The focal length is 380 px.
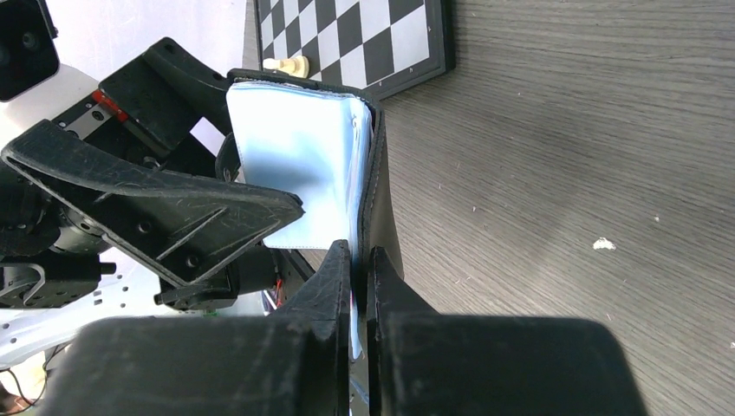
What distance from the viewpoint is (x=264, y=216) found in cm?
17.1

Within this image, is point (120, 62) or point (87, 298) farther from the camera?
point (120, 62)

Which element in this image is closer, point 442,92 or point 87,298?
point 442,92

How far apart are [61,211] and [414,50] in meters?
0.254

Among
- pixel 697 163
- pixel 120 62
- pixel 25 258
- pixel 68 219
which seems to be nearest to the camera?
pixel 697 163

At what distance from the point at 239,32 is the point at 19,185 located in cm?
49.0

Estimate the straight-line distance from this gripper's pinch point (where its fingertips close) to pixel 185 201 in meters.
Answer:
0.086

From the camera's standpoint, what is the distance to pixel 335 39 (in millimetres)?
338

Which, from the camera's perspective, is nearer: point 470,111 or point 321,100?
point 321,100

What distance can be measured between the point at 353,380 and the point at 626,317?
6.34 inches

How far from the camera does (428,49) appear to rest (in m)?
0.250

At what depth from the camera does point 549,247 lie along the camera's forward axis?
214mm

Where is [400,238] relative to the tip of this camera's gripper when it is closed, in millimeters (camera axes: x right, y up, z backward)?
(30, -8, -170)

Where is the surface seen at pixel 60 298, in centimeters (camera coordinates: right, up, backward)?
(-25.5, -7.4, -30.6)

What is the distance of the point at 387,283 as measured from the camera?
0.325 ft

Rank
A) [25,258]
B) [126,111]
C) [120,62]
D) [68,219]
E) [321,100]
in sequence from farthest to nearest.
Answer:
1. [120,62]
2. [25,258]
3. [68,219]
4. [126,111]
5. [321,100]

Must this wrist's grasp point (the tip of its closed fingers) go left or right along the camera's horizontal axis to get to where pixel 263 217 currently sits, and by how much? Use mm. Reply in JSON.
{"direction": "left", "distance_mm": 46}

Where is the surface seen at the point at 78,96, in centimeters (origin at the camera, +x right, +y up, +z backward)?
(-15.7, 6.1, -20.0)

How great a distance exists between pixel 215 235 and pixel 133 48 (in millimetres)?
543

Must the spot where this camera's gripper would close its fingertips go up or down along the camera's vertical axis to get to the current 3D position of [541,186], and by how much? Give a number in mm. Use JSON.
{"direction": "up", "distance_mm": 30}

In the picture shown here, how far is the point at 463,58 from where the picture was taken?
253 millimetres

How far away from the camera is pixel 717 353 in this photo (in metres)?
0.159

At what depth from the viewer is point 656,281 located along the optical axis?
6.84 inches

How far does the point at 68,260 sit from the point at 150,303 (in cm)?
15.4

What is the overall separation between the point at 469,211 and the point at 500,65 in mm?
96

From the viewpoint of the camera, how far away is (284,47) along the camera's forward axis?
16.73 inches

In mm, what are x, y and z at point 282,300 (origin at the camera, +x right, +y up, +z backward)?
(-122, -126, -520)
